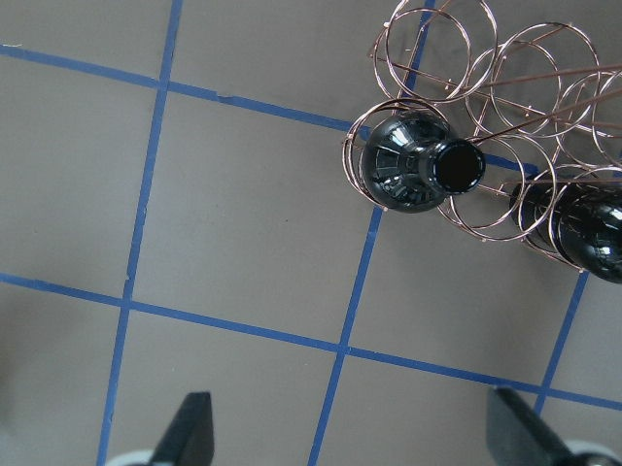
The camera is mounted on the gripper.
pixel [90, 54] distance to camera (cm): 45
viewer distance to pixel [432, 149] (cm): 22
distance camera to pixel [40, 238] (cm): 48
